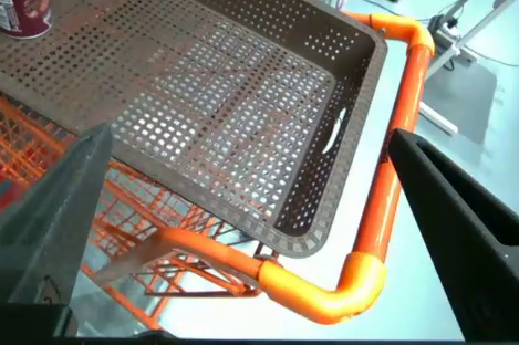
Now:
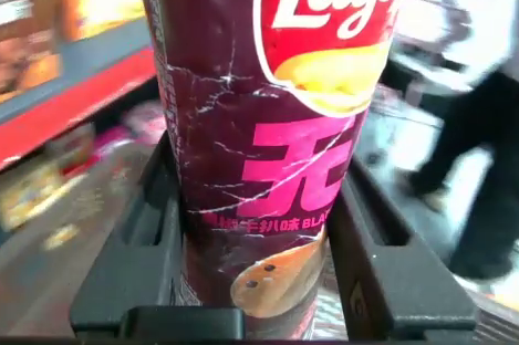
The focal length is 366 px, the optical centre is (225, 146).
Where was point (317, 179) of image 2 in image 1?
out of view
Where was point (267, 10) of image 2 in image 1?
out of view
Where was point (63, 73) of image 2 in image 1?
out of view
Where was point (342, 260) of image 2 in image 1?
on the gripper
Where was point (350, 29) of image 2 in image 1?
out of view
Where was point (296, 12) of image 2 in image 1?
out of view
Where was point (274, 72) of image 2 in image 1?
out of view
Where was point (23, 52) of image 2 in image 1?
out of view
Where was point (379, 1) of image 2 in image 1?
out of view
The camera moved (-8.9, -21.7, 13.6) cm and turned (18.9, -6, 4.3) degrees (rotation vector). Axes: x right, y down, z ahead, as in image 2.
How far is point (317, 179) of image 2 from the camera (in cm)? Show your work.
Match in image 1: out of view, so can't triangulate
Depth by eye: about 8.0 cm
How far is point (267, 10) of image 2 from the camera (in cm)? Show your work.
Match in image 1: out of view, so can't triangulate
Depth by eye: about 5.5 cm
